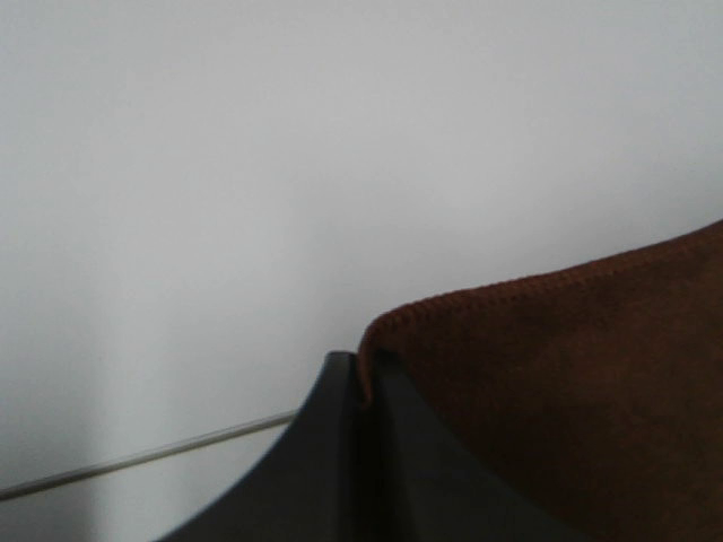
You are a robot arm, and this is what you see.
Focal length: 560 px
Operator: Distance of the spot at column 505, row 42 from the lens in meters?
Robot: Around 0.359 m
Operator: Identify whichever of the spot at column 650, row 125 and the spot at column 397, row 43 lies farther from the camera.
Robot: The spot at column 397, row 43
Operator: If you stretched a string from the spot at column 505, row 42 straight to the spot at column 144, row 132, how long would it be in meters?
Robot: Around 0.229 m
